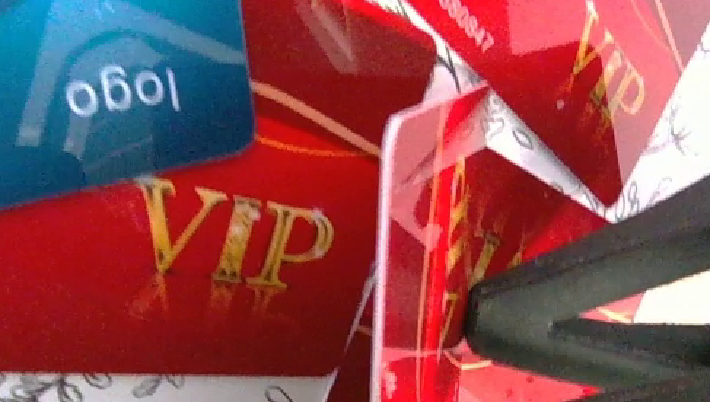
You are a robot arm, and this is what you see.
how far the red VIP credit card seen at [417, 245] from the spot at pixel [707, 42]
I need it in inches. Approx. 3.6 inches.
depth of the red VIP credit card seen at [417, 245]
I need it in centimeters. Approx. 9.5 centimeters.
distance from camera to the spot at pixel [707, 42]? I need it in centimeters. Approx. 13.9 centimeters.
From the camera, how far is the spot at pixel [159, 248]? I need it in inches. Approx. 3.0 inches.
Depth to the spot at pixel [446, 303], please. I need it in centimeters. Approx. 10.3 centimeters.
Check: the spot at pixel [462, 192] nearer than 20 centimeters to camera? Yes.
